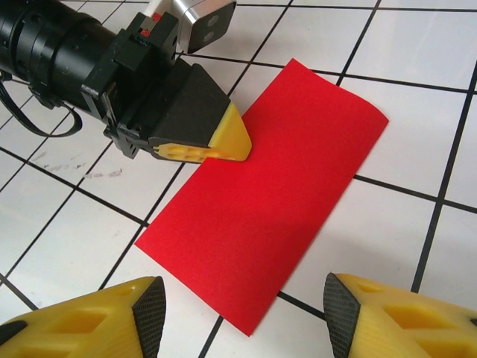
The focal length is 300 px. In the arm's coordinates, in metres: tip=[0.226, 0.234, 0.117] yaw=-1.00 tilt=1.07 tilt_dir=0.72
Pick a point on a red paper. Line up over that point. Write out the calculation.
Red paper: pixel (232, 235)
Where the gripper would land: (293, 331)
Error right in the picture: about -0.033 m
Error up in the picture: about 0.060 m
Picture right, in the arm's axes = (cos(yaw), sin(yaw)) = (cos(-1.00), sin(-1.00)) = (0.540, -0.841)
Picture up, in the arm's axes = (-sin(yaw), cos(yaw)) = (0.841, 0.540)
Move = error right * picture right + error up * picture up = -0.033 * (0.540, -0.841) + 0.060 * (0.841, 0.540) = (0.033, 0.060) m
Target = tip + move = (0.226, 0.234) + (0.033, 0.060) = (0.259, 0.294) m
Length of the move = sqrt(0.033^2 + 0.060^2) = 0.068 m
Lined up before moving (within 0.02 m)? 0.068 >= 0.02, so no
